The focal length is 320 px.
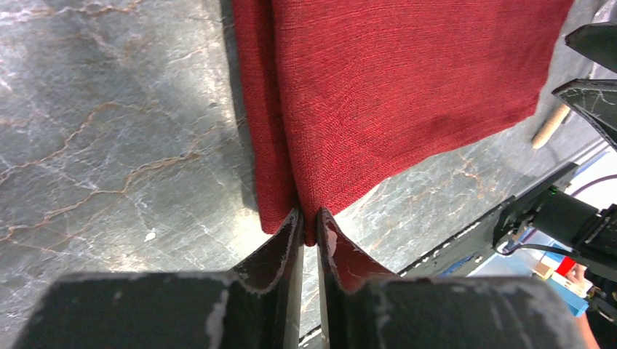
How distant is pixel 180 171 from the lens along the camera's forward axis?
0.13 meters

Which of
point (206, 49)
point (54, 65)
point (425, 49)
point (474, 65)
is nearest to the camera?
point (54, 65)

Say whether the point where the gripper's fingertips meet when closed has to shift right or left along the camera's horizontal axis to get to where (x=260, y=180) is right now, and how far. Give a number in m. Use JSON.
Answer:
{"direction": "left", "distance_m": 0.023}

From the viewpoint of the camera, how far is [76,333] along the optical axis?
30 mm

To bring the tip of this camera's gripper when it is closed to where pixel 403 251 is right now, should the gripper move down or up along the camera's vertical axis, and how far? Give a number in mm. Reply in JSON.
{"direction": "down", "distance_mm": 51}

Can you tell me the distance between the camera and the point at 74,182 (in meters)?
0.11

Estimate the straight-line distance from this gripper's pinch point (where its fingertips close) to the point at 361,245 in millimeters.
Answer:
103

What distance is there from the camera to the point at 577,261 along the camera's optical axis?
400 mm

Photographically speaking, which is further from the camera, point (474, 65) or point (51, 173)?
point (474, 65)

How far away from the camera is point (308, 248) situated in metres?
0.20

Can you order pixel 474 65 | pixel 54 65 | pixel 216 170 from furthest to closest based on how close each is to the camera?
1. pixel 474 65
2. pixel 216 170
3. pixel 54 65

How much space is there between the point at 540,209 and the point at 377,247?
31.6 centimetres

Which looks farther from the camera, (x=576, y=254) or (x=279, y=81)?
(x=576, y=254)

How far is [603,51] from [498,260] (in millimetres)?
413

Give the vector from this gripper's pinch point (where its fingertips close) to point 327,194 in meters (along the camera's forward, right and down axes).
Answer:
(0.008, 0.009, -0.009)

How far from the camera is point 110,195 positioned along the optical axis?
11.6cm

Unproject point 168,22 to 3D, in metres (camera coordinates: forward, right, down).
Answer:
(0.100, -0.046, -0.049)

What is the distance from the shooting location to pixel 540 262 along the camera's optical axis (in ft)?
2.55

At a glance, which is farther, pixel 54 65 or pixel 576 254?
pixel 576 254

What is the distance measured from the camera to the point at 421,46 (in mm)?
166

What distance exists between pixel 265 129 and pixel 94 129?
2.36 inches

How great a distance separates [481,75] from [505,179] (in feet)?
0.61

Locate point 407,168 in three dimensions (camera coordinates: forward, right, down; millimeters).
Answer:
(208, 62, -5)

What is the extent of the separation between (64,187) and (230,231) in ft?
0.23

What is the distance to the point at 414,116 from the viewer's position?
7.51 inches

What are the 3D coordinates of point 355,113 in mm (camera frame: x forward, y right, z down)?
(158, 21, -31)

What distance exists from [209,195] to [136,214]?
0.097 feet
